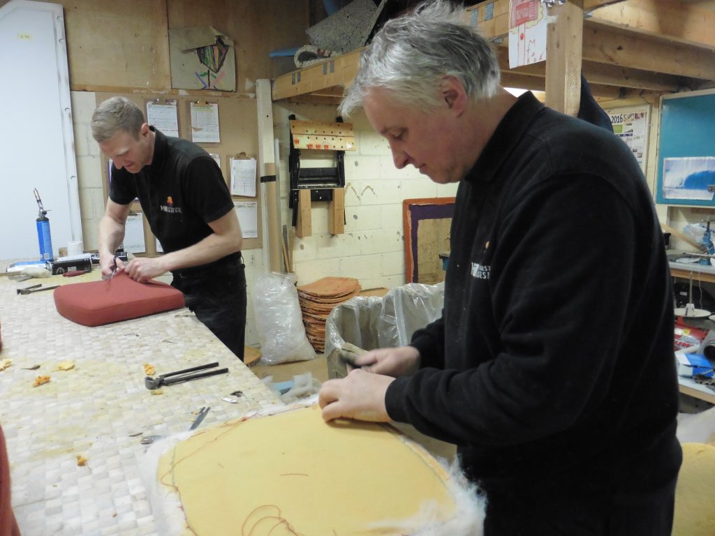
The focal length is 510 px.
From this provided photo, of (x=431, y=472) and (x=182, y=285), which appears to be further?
(x=182, y=285)

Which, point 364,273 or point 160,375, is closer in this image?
point 160,375

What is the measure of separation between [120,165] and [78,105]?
1.63 meters

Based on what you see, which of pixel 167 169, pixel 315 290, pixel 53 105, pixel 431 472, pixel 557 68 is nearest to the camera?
pixel 431 472

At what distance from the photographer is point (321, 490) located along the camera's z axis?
70 centimetres

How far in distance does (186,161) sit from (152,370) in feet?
3.47

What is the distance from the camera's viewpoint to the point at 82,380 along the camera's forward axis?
119cm

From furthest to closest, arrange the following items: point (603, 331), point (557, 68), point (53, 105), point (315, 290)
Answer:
point (315, 290), point (53, 105), point (557, 68), point (603, 331)

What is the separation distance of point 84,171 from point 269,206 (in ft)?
4.16

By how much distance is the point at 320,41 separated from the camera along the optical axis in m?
3.40

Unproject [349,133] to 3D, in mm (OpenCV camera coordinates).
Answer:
(-65, -1086, 4133)

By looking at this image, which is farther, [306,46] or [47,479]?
[306,46]

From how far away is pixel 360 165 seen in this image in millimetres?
4270

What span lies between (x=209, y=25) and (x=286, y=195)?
1.33 metres

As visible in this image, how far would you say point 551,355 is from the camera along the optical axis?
2.07 ft

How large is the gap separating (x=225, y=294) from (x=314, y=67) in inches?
70.2

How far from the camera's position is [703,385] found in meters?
2.13

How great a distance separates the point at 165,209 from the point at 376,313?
1395 millimetres

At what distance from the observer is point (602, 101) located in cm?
428

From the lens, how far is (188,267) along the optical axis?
6.70 ft

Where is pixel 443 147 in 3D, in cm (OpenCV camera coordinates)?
(14, -20, 84)

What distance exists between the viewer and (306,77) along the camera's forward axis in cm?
339

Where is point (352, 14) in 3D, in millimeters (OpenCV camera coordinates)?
(-32, -1536, 3096)
